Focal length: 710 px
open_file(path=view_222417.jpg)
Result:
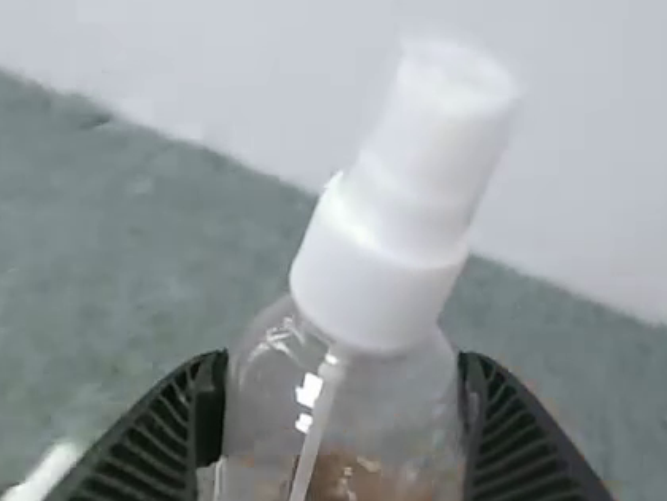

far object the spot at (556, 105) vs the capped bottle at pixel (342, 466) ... the spot at (556, 105)
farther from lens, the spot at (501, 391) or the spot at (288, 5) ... the spot at (288, 5)
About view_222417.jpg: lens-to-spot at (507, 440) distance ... 4.1 inches
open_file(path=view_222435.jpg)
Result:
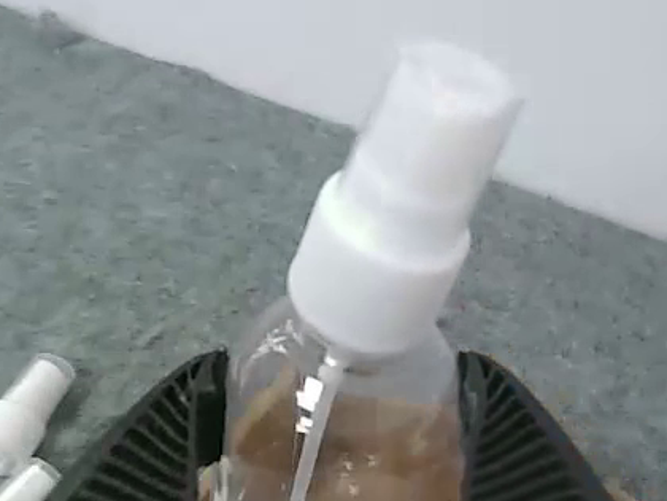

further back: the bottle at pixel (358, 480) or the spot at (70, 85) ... the spot at (70, 85)
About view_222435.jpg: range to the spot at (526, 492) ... 3.7 inches
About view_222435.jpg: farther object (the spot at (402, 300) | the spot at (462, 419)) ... the spot at (462, 419)
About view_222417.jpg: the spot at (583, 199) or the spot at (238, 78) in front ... the spot at (583, 199)
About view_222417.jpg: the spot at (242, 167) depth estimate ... 19.8 inches
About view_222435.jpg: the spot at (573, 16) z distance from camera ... 14.4 inches
